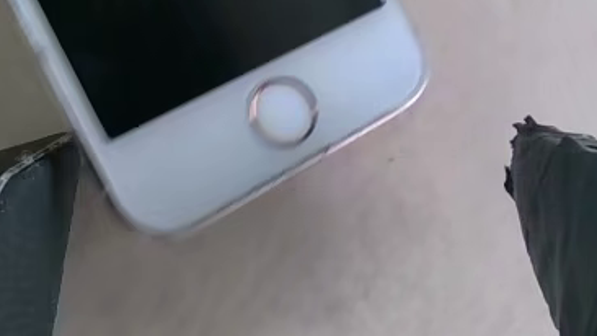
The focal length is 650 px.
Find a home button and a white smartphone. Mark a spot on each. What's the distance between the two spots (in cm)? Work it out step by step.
Home button: at (284, 113), depth ~ 9.9 cm
White smartphone: at (230, 48), depth ~ 9.9 cm
Gap across the image ~ 1.3 cm
Depth gap = 9.9 - 9.9 = 0.0 cm
Straight-line distance = sqrt(gap across the image**2 + depth gap**2) = sqrt(1.3**2 + 0.0**2) = 1.3 cm
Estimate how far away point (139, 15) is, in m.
0.096
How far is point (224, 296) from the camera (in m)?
0.106
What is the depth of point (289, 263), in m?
0.111
